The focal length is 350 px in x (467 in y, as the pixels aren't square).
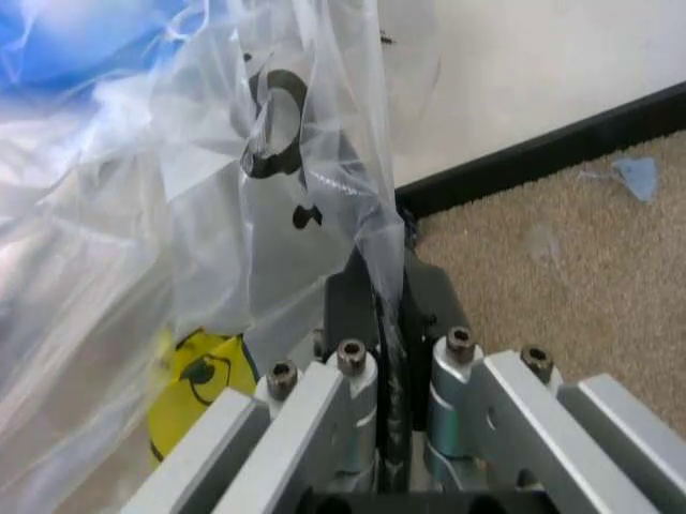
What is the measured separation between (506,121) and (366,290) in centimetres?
38.8

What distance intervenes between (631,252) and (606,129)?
12.1 centimetres

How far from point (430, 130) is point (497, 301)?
6.86 inches

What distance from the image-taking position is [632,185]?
41.4cm

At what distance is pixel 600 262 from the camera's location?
1.277 ft

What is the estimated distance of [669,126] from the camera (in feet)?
1.37

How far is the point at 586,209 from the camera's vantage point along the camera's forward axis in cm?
42.2

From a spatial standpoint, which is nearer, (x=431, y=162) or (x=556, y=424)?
(x=556, y=424)

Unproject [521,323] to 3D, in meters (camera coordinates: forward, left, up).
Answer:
(0.387, -0.206, -0.056)

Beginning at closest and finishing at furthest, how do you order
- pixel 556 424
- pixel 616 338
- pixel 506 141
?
pixel 556 424 → pixel 616 338 → pixel 506 141

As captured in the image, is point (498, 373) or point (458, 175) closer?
point (498, 373)

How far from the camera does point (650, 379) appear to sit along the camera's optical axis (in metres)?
0.33

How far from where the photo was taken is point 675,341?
33.3 centimetres

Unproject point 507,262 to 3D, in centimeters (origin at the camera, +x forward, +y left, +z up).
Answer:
(42.4, -20.8, -0.4)

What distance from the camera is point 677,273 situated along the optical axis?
357 mm

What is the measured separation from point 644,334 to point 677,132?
8.70 inches

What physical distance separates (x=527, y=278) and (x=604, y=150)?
6.68 inches

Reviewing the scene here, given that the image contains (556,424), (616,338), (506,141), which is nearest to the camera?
(556,424)

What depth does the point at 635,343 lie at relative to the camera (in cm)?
34.3

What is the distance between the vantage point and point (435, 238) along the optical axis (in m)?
0.47

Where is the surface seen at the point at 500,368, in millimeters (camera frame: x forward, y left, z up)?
(76, -36, -18)

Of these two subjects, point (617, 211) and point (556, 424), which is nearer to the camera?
point (556, 424)

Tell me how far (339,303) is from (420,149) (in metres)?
0.37
